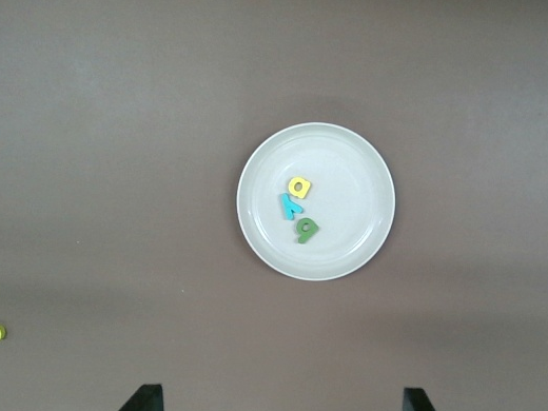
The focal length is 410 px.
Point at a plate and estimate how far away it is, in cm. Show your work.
Position in the image: (349, 199)
Endpoints: (237, 201), (394, 201)
Size in pixels = 394 − 237 = 157 px
Actual size ≈ 19.7 cm
Distance from the camera = focal length × actual size ÷ size in pixels = 410 × 19.7 ÷ 157 = 51.4 cm
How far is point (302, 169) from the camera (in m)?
0.521
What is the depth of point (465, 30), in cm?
49.5
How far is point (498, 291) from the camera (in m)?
0.559
